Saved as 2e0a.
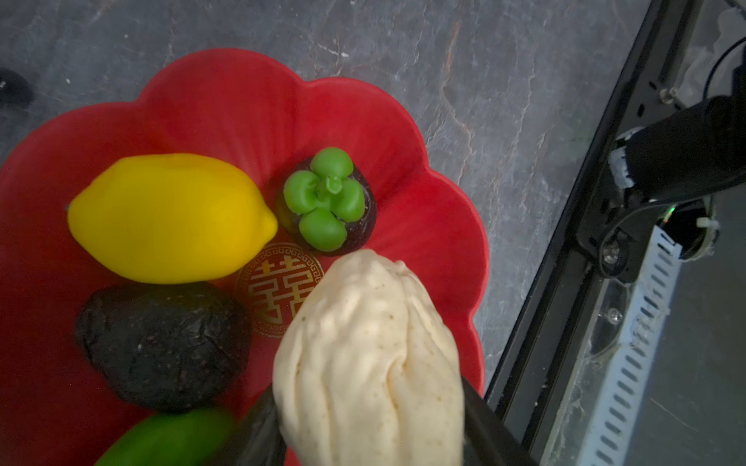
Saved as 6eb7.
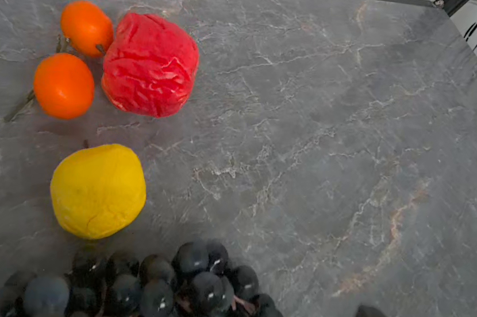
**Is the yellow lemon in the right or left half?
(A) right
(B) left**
B

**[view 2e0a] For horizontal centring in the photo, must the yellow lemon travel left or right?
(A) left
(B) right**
B

